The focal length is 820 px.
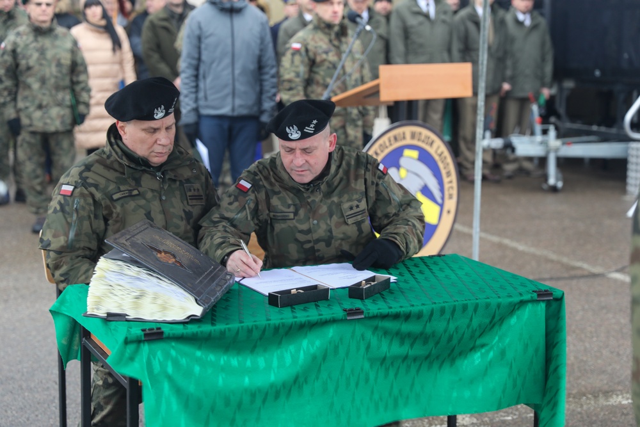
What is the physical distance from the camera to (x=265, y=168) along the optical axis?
3.25 meters

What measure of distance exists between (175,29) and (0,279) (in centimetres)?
337

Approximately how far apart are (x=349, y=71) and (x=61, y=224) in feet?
11.0

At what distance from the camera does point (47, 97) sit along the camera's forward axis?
6.71 metres

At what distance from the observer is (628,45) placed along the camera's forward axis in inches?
370

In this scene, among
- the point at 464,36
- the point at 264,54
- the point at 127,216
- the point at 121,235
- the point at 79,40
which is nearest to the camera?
the point at 121,235

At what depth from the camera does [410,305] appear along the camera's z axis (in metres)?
2.52

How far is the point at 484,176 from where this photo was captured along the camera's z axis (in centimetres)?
959

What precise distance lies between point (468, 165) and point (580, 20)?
8.39 feet

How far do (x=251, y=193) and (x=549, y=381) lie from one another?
51.2 inches

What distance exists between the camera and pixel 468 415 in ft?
12.1

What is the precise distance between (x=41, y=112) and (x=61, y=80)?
0.30 m

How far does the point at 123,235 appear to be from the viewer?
8.25 feet

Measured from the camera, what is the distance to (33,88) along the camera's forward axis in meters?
6.69

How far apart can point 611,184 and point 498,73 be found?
1.85 m

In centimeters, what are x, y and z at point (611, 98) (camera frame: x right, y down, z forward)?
(373, -146, 1044)

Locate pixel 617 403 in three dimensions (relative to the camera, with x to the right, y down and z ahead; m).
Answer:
(1.36, 0.87, 3.75)

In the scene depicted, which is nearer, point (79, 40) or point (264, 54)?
point (264, 54)

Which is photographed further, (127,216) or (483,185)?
(483,185)

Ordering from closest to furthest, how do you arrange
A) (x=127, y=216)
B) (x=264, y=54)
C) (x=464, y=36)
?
1. (x=127, y=216)
2. (x=264, y=54)
3. (x=464, y=36)

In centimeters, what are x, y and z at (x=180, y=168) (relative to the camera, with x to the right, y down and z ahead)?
(-54, -18, 315)

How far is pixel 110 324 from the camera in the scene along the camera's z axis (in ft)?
7.51

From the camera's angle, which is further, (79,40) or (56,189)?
(79,40)
